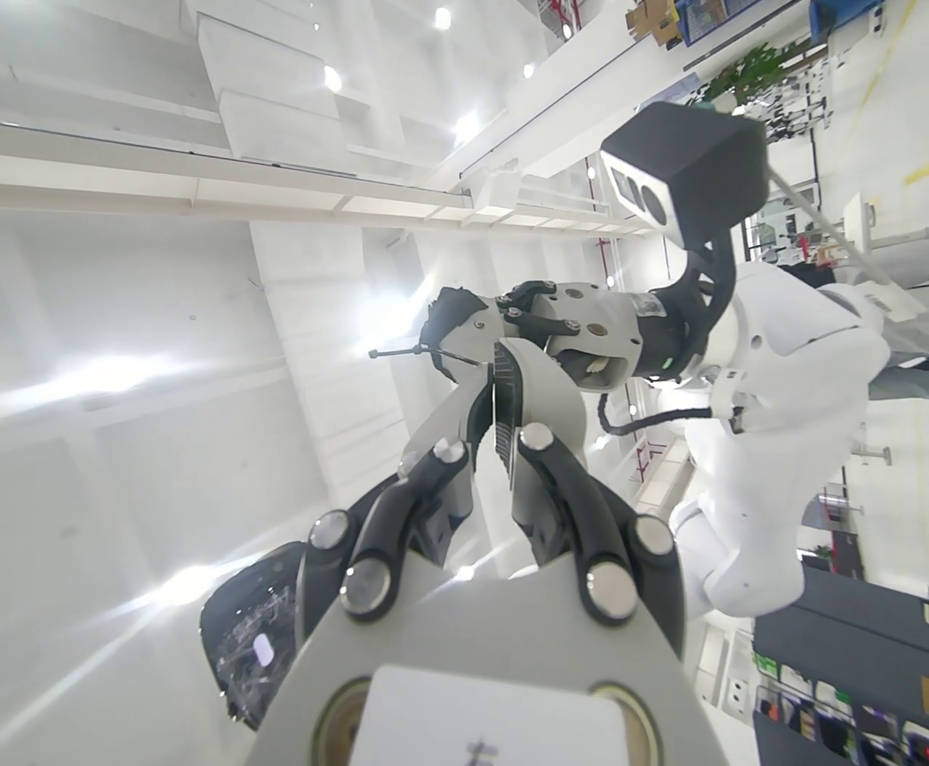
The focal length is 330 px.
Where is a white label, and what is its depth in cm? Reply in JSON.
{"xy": [421, 717], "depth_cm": 4.7}
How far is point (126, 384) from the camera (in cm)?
361.2
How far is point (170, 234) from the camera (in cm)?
391.2
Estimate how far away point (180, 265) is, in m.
3.997
